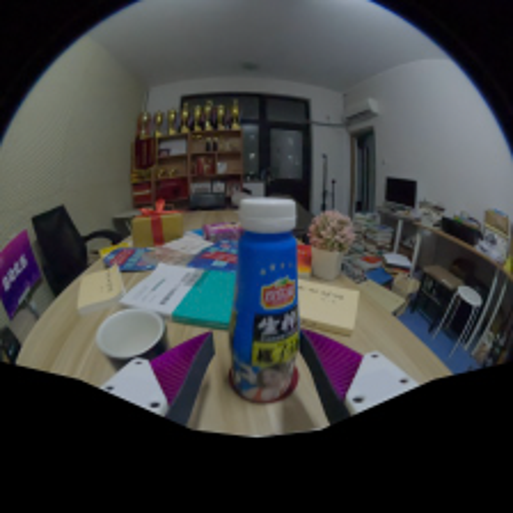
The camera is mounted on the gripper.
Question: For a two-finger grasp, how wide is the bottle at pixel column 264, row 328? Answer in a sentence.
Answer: Measured across, the bottle at pixel column 264, row 328 comes to 42 millimeters.

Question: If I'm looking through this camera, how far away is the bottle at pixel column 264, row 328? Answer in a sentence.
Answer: The bottle at pixel column 264, row 328 lies at roughly 135 millimeters from the camera.

